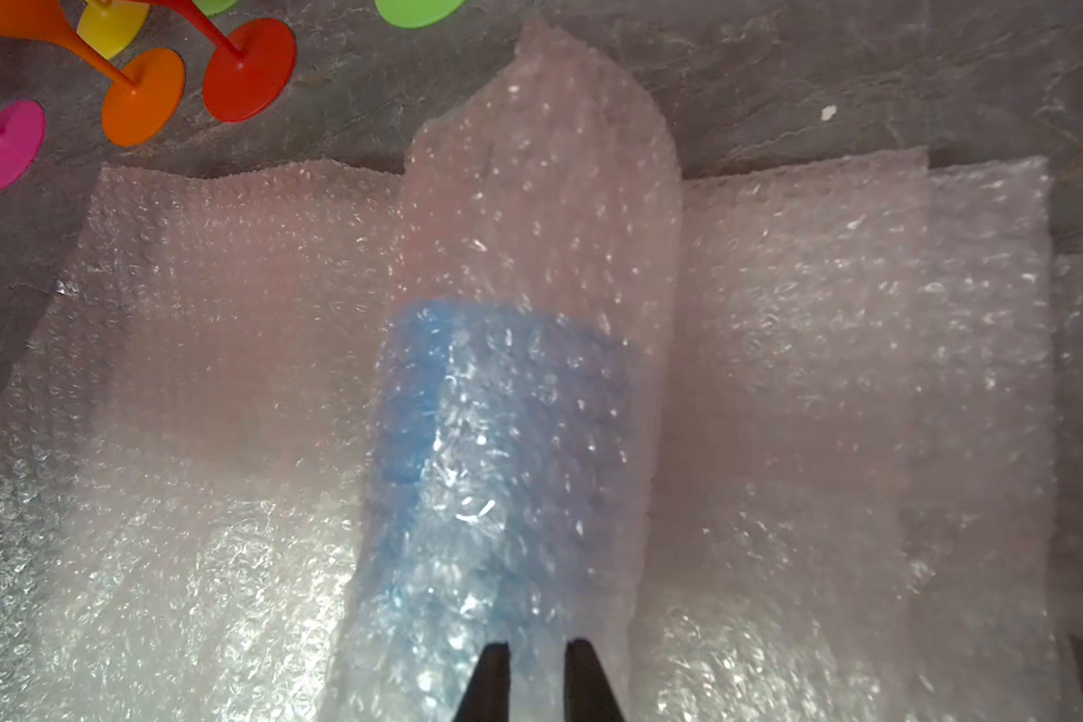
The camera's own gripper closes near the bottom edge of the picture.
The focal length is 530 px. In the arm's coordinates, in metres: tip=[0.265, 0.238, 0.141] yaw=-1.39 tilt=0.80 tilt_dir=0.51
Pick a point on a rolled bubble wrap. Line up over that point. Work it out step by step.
Rolled bubble wrap: pixel (543, 189)
Where the gripper would land: (630, 604)
Offset right in the image ≈ -0.002 m
Offset up in the image ≈ 0.104 m
Image right, in the arm's axes = (cos(yaw), sin(yaw)) = (cos(-1.39), sin(-1.39)) = (0.180, -0.984)
Image up, in the arm's axes = (-sin(yaw), cos(yaw)) = (0.984, 0.180)
Move = offset right * image right + offset up * image up = -0.002 * (0.180, -0.984) + 0.104 * (0.984, 0.180) = (0.102, 0.021) m
Target = tip + move = (0.265, 0.238) + (0.102, 0.021) = (0.367, 0.259) m
Distance to move = sqrt(0.102^2 + 0.021^2) = 0.104 m
Lined up to begin with (within 0.02 m)? 0.104 >= 0.02, so no
